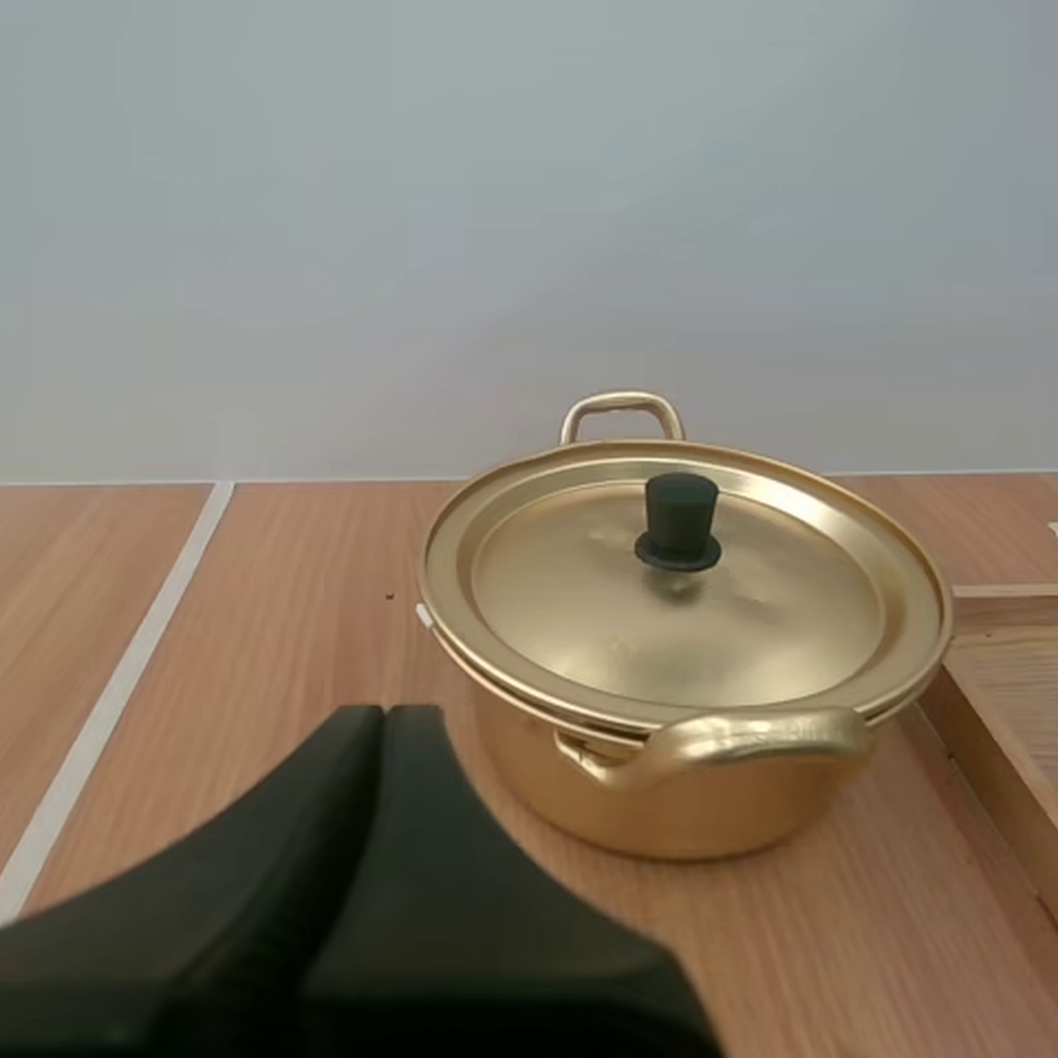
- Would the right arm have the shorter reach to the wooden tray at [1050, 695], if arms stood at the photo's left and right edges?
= yes
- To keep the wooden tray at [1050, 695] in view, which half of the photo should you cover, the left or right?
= left
